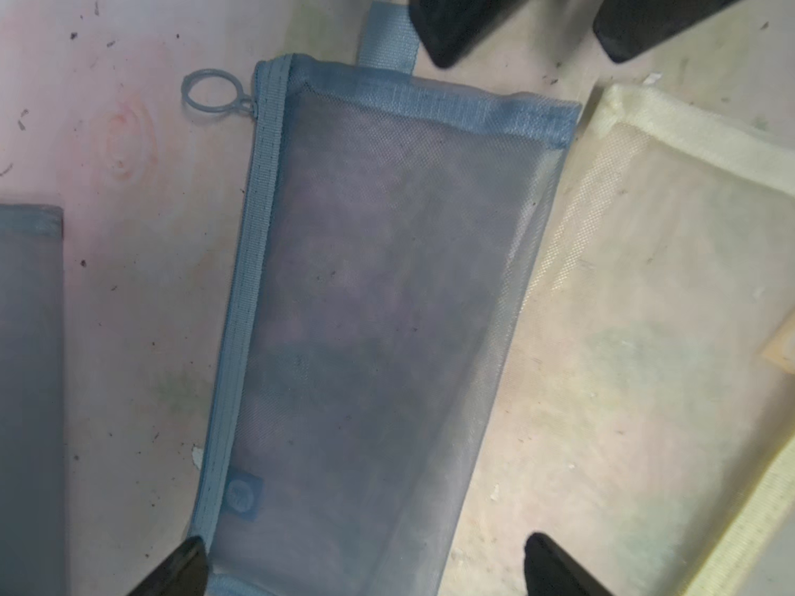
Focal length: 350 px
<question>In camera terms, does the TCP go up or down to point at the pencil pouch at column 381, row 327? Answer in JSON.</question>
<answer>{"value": "up"}</answer>
